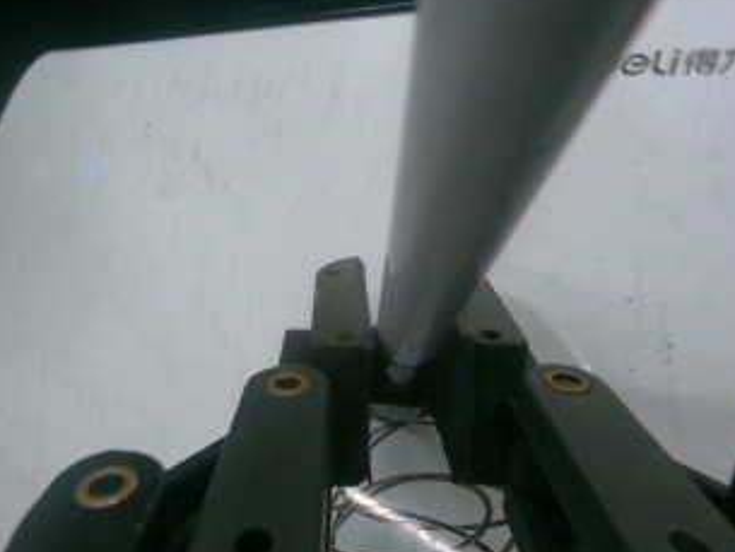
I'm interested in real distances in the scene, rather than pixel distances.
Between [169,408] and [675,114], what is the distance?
0.150 meters

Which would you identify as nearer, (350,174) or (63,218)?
(350,174)

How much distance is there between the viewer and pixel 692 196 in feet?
0.325

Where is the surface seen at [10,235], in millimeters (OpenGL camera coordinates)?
(-182, 21, -258)

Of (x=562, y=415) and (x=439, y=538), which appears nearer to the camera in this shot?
(x=562, y=415)

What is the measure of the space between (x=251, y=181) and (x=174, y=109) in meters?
0.068

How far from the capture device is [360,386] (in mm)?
78

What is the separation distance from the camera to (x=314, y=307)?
0.290ft

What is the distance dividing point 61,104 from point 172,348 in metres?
0.189

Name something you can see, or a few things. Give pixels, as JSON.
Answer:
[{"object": "grey marker", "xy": [490, 165]}]

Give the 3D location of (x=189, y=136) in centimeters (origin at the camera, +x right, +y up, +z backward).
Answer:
(-6.8, 5.3, -19.6)

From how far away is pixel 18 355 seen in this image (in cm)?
21.7

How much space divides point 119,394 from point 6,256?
13.6 cm

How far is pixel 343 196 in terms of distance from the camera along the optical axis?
14.5 centimetres

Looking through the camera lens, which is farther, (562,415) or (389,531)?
(389,531)

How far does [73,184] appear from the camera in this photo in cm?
23.6

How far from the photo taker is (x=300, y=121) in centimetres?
16.4

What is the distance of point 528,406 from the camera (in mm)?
70
